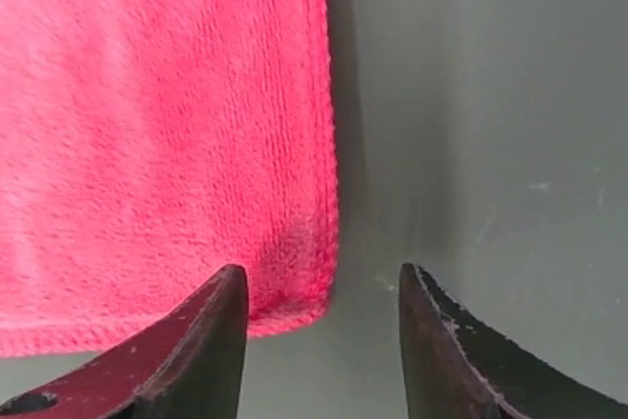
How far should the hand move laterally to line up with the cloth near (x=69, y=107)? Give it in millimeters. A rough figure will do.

62mm to the left

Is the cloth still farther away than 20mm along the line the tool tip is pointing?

Yep

